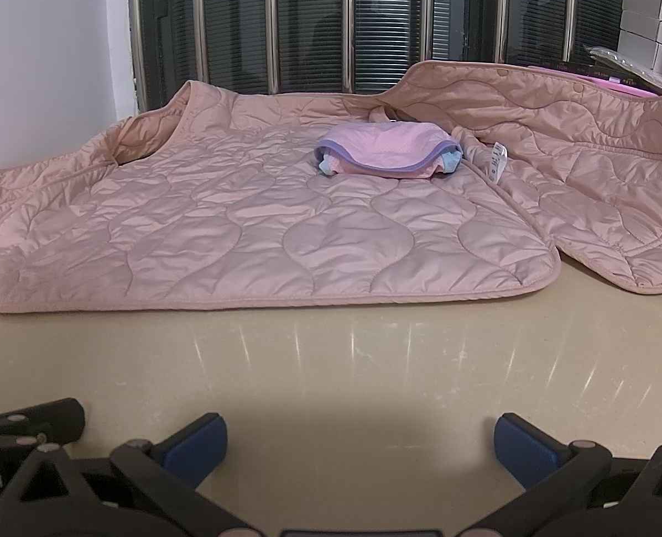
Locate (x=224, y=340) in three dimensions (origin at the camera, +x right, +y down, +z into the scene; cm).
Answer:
(-5.5, 3.6, 20.6)

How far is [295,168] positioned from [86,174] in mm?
282

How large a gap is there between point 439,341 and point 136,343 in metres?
0.162

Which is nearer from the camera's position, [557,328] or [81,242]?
[557,328]

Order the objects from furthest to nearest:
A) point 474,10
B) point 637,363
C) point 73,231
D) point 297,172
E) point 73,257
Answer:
point 474,10 → point 297,172 → point 73,231 → point 73,257 → point 637,363

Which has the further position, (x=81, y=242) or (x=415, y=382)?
(x=81, y=242)

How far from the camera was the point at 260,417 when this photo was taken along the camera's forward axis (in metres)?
0.162

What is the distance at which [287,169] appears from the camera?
0.432 metres

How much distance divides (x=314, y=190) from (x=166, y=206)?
13.9 centimetres

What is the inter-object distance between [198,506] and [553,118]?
54.1 cm

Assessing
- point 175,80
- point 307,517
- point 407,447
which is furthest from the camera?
point 175,80

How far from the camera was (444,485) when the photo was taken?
130 millimetres

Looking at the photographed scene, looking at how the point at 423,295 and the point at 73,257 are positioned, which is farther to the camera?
the point at 73,257

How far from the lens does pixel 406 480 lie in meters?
0.134

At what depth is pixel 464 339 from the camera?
0.654 ft

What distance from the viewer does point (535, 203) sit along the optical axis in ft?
1.097

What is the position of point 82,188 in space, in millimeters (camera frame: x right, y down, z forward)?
(-312, -110, 446)

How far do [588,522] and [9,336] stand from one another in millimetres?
316

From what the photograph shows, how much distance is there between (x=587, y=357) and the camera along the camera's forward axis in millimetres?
182

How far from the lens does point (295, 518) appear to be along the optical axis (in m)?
0.122

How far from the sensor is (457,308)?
0.222 meters

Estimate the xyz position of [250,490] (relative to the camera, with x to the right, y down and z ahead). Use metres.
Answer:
(-0.031, 0.079, 0.132)

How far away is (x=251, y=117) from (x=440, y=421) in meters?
0.628
